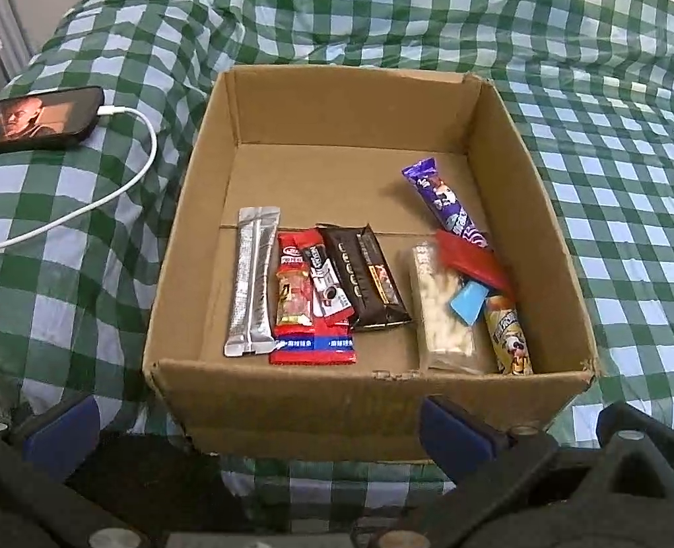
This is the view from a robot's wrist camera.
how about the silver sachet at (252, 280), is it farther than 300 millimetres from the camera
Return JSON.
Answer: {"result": true}
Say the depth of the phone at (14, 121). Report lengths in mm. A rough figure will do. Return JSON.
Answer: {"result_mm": 344}
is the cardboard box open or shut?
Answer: open at the top
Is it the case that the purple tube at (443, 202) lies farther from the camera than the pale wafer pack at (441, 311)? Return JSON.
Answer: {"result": true}
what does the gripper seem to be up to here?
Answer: picking or sorting packaged snacks in a box
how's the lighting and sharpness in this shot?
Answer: it's lit well enough to see everything, but the picture is a bit soft and fine print is hard to read.
